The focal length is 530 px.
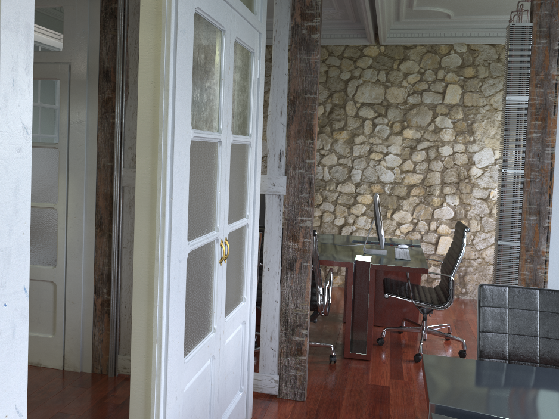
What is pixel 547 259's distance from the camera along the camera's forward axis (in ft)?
9.50

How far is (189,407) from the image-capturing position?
2.17 metres

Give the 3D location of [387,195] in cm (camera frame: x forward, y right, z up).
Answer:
(596, 121, 16)

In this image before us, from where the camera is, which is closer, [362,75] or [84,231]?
[84,231]

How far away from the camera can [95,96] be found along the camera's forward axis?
3456 mm

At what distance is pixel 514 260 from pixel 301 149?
53.2 inches

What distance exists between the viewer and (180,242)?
6.19ft

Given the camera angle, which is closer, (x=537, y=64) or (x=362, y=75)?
(x=537, y=64)

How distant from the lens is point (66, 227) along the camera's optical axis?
359 cm

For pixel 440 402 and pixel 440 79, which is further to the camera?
pixel 440 79

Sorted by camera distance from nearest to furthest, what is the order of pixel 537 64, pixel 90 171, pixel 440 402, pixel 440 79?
pixel 440 402 < pixel 537 64 < pixel 90 171 < pixel 440 79

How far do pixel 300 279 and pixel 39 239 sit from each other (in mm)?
1831

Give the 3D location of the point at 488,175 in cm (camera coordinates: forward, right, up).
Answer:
(571, 226, 37)

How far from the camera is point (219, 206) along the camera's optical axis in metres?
2.34

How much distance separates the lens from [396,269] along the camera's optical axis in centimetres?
393

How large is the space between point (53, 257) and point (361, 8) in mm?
3192

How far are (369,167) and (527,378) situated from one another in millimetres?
3929

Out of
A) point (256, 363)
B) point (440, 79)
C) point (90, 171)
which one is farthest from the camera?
point (440, 79)

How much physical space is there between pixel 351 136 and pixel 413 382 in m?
3.03

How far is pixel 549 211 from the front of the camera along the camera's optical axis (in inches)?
113

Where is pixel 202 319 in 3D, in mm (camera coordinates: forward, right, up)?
(2261, -323, -460)

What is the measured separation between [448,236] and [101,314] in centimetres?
382

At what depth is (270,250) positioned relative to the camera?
10.9ft
